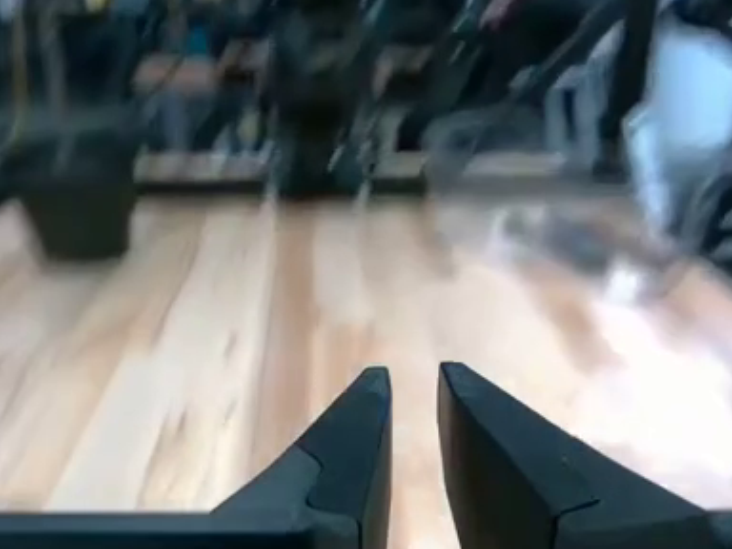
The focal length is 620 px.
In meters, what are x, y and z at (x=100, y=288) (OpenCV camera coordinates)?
(-0.222, 0.012, 0.508)

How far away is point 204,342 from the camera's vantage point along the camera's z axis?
435mm

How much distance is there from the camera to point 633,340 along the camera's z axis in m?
0.451

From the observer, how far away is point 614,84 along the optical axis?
2.304 feet

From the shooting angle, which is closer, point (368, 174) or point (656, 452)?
point (656, 452)

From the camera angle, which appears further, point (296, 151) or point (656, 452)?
point (296, 151)

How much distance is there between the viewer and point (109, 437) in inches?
13.38

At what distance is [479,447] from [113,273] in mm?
515

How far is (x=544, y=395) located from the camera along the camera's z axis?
387mm

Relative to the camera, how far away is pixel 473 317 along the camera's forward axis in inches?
18.76

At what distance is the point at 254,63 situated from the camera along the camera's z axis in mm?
527

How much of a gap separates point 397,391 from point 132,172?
32.3 centimetres

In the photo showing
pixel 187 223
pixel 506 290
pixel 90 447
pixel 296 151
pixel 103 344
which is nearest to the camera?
pixel 90 447

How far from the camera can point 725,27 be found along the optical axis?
0.826 metres

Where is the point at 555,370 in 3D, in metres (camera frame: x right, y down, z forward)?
(0.126, 0.064, 0.412)

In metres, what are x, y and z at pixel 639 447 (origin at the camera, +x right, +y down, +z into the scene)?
(0.152, 0.096, 0.343)

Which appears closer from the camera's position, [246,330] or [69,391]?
[69,391]

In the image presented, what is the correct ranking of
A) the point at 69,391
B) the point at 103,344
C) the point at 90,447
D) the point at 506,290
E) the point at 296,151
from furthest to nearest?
the point at 296,151 > the point at 506,290 > the point at 103,344 > the point at 69,391 > the point at 90,447

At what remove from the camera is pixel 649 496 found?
2.41 inches

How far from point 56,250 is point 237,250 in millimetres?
158

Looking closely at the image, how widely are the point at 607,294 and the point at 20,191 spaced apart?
0.492 m

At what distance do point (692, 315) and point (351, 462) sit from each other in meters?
0.492

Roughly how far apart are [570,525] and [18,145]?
0.601 meters
